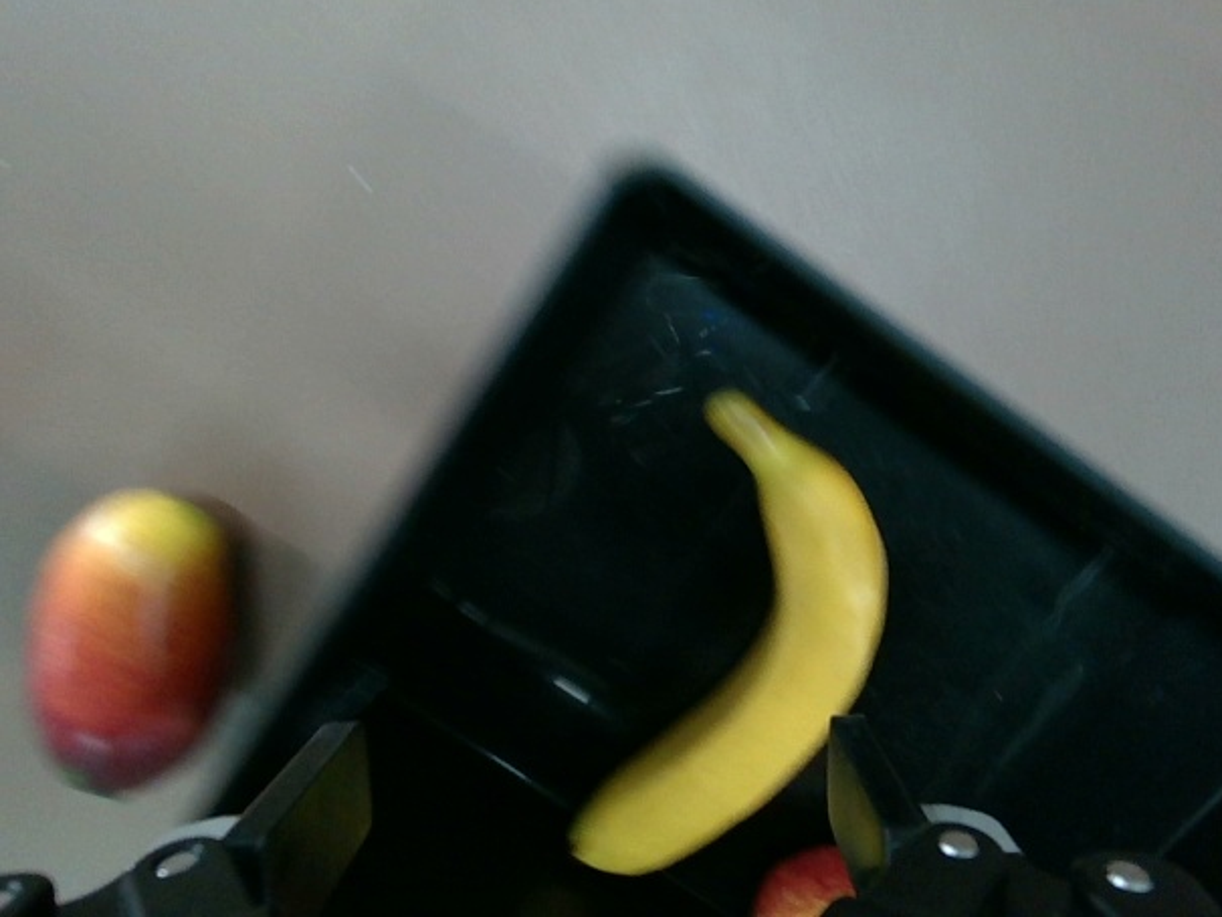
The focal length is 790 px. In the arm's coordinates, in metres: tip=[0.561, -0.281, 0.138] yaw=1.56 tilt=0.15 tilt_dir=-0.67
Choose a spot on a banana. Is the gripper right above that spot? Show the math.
Banana: pixel (778, 655)
Going straight down, the gripper lands at: (660, 525)
Error right in the image ~ 0.044 m
Error up in the image ~ -0.038 m
Image right, in the arm's axes = (cos(yaw), sin(yaw)) = (cos(1.56), sin(1.56)) = (0.011, 1.000)
Image up, in the arm's axes = (-sin(yaw), cos(yaw)) = (-1.000, 0.011)
Move = error right * image right + error up * image up = 0.044 * (0.011, 1.000) + (-0.038) * (-1.000, 0.011) = (0.038, 0.044) m
Goal = tip + move = (0.561, -0.281) + (0.038, 0.044) = (0.599, -0.237) m
Length of the move = sqrt(0.038**2 + 0.044**2) = 0.058 m
Lined up (within 0.02 m)? 0.058 >= 0.02, so no
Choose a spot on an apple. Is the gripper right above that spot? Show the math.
Apple: pixel (808, 885)
Going straight down, the gripper lands at: (660, 525)
Error right in the image ~ 0.059 m
Error up in the image ~ -0.141 m
Image right, in the arm's axes = (cos(yaw), sin(yaw)) = (cos(1.56), sin(1.56)) = (0.011, 1.000)
Image up, in the arm's axes = (-sin(yaw), cos(yaw)) = (-1.000, 0.011)
Move = error right * image right + error up * image up = 0.059 * (0.011, 1.000) + (-0.141) * (-1.000, 0.011) = (0.142, 0.057) m
Goal = tip + move = (0.561, -0.281) + (0.142, 0.057) = (0.703, -0.224) m
Length of the move = sqrt(0.142**2 + 0.057**2) = 0.153 m
Lined up (within 0.02 m)? 0.153 >= 0.02, so no
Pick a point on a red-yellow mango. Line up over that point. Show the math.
Red-yellow mango: pixel (124, 637)
Going straight down, the gripper lands at: (660, 525)
Error right in the image ~ -0.192 m
Error up in the image ~ -0.029 m
Image right, in the arm's axes = (cos(yaw), sin(yaw)) = (cos(1.56), sin(1.56)) = (0.011, 1.000)
Image up, in the arm's axes = (-sin(yaw), cos(yaw)) = (-1.000, 0.011)
Move = error right * image right + error up * image up = -0.192 * (0.011, 1.000) + (-0.029) * (-1.000, 0.011) = (0.027, -0.192) m
Goal = tip + move = (0.561, -0.281) + (0.027, -0.192) = (0.588, -0.473) m
Length of the move = sqrt(0.027**2 + (-0.192)**2) = 0.194 m
Already lined up (within 0.02 m)? 0.194 >= 0.02, so no
